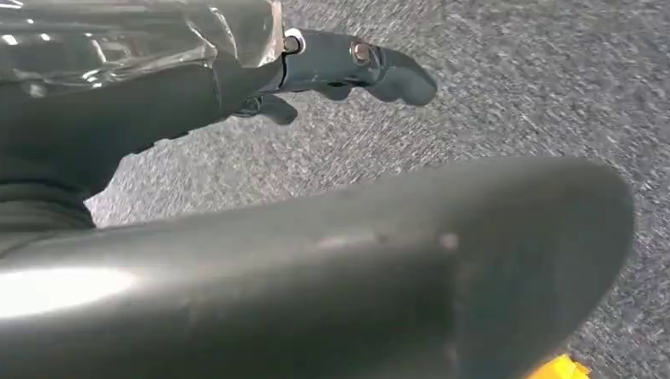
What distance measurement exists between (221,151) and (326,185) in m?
0.251

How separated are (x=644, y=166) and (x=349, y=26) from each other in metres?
0.466

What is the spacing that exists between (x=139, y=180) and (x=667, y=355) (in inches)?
40.17

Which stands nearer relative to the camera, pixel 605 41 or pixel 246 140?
pixel 605 41

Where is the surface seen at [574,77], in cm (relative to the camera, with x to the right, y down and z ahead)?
(31.6, -14.8, 46.2)

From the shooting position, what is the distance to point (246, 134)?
71.8 cm

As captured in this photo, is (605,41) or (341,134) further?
(341,134)

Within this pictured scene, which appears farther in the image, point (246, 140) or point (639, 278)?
point (246, 140)

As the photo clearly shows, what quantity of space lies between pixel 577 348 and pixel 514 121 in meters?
0.331

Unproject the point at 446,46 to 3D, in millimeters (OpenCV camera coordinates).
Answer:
(166, -214, 532)

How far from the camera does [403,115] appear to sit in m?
0.572

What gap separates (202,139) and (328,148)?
30.4 centimetres

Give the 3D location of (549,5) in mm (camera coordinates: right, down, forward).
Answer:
(286, -246, 468)

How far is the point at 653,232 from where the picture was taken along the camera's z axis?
1.445 feet

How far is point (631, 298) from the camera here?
45.9 cm

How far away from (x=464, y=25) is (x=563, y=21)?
0.417 feet

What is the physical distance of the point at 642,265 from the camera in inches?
17.73

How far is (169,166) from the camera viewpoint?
0.827 m

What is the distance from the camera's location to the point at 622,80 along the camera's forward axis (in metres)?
0.440

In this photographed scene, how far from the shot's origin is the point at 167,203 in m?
0.840

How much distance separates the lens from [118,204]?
3.032 ft
